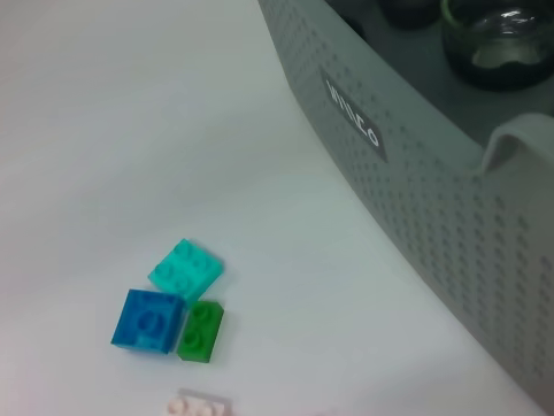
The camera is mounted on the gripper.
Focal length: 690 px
Judge whether the surface at 371,407 lies more than 800 millimetres away from the camera. Write 1 for yes and 0 for no.
0
Guess how far the surface at 184,329 is from the lens. (in millimeters)
approximately 375 millimetres
Depth of the surface at 293,217 from the viewer? (in millimeters)
approximately 407 millimetres
What's the z-distance of the surface at 138,170 from the camera? (in millimeters)
approximately 464 millimetres
Compute the depth of the surface at 295,164 in camera coordinates. (in millimeters)
approximately 429 millimetres
